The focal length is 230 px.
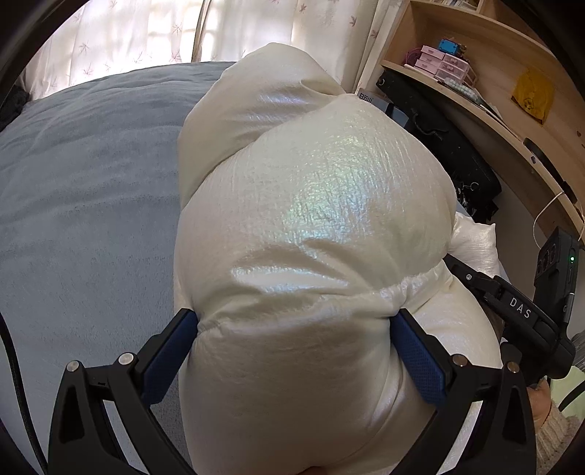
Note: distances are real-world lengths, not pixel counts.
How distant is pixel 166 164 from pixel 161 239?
0.413ft

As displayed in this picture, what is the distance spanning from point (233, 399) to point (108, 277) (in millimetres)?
156

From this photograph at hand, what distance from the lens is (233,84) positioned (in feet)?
0.393

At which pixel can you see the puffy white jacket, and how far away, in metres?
(310, 204), 0.088 metres

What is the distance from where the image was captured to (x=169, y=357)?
7.4cm

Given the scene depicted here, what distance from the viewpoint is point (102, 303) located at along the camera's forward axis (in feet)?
0.439

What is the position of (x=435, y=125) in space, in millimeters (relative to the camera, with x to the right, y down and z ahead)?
(598, -512, 692)

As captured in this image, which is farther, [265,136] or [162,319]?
[162,319]

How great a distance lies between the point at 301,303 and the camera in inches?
3.10

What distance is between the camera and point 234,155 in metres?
0.112

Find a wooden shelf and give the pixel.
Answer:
(486, 120)

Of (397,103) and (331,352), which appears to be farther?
(397,103)

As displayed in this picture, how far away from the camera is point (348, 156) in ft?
0.312

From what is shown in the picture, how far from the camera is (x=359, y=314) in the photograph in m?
0.083

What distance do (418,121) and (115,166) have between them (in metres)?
1.055

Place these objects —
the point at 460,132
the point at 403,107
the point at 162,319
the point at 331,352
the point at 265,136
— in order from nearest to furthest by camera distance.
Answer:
the point at 331,352, the point at 265,136, the point at 162,319, the point at 460,132, the point at 403,107

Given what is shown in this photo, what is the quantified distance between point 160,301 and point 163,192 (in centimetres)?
13.1

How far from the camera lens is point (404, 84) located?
76.4 centimetres

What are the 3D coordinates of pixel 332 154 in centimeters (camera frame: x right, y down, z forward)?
(1.9, -4.3, 9.6)
